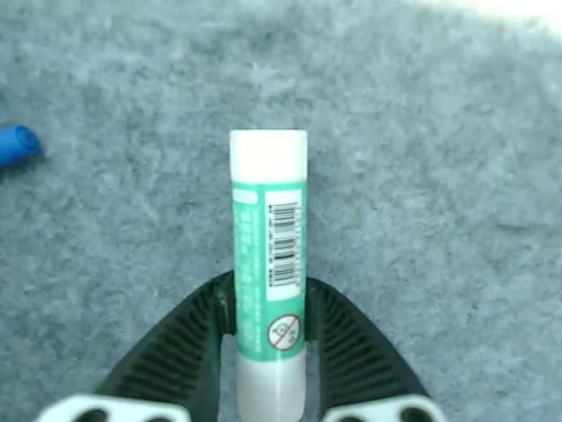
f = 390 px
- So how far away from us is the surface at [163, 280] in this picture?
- 136 millimetres, roughly.
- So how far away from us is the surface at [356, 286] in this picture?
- 136 millimetres, roughly.
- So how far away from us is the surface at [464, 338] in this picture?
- 142 millimetres, roughly.
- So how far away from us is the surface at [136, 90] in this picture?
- 117 millimetres, roughly.
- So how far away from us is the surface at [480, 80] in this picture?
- 115 millimetres, roughly.
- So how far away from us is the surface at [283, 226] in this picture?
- 103 millimetres, roughly.
